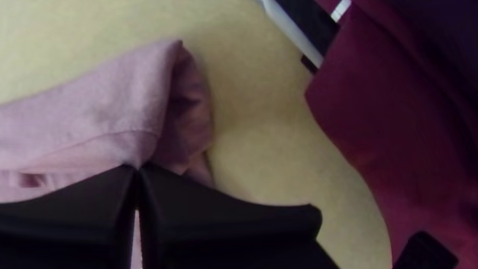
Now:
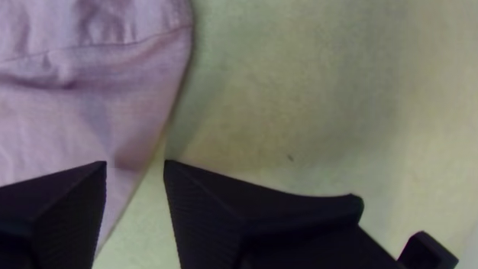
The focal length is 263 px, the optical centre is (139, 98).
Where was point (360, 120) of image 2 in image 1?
out of view
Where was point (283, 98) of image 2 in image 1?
out of view
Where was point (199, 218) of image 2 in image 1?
on the gripper
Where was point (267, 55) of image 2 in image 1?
out of view
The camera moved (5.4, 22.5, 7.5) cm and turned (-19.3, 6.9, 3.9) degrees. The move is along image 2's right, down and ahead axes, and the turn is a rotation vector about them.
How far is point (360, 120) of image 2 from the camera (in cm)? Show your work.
Same point in image 1: out of view, so can't triangulate
Estimated depth ≈ 8.9 cm
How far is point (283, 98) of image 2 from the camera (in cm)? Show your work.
Same point in image 1: out of view, so can't triangulate
Estimated depth ≈ 9.8 cm
